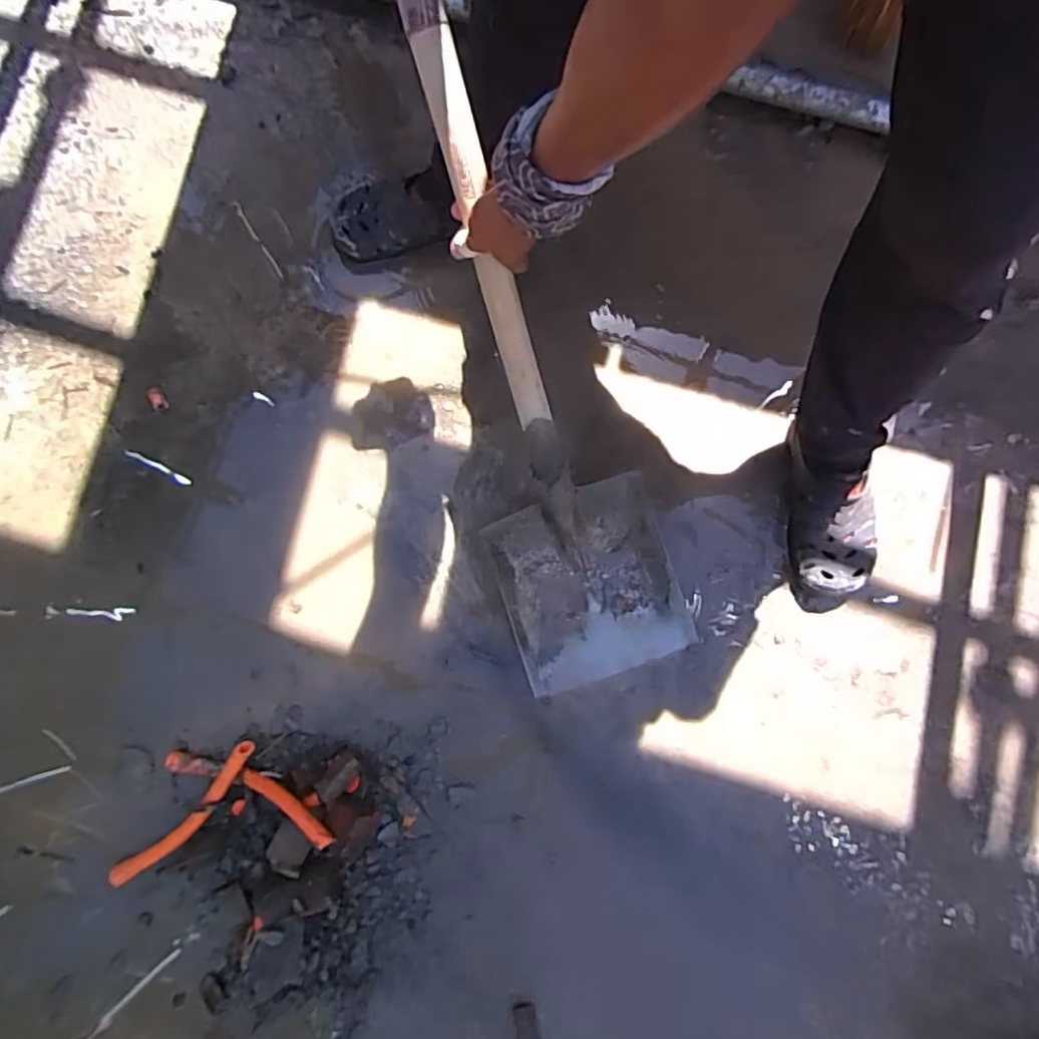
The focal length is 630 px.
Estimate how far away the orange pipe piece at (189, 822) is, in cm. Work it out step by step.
Endpoints: (109, 884), (254, 743)
Physical size ≈ 25.8 cm
Size in the image = √((254 − 109)² + (884 − 743)²) = 202 px
Distance from the camera = focal length × physical size / size in the image = 630 × 25.8 / 202 = 80.5 cm
